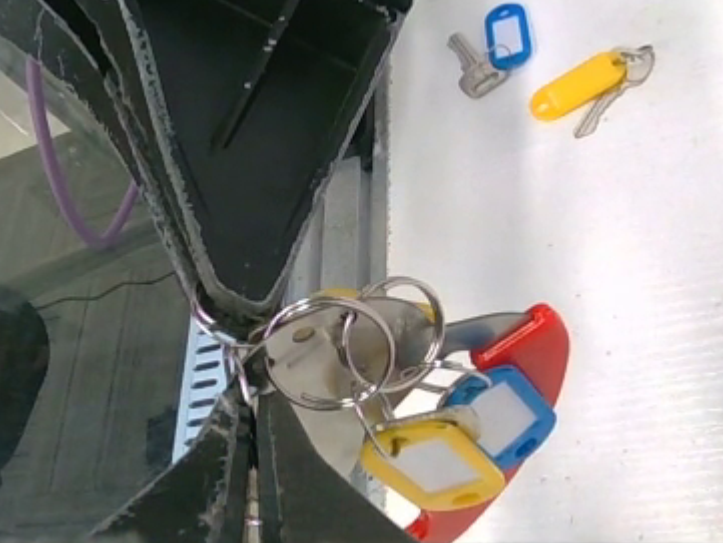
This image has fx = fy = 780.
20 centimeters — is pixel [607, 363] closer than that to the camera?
nope

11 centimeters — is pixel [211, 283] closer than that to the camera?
nope

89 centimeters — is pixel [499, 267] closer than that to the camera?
yep

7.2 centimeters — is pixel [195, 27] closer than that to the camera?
nope

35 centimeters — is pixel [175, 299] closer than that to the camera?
nope

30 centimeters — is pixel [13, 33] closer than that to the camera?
yep

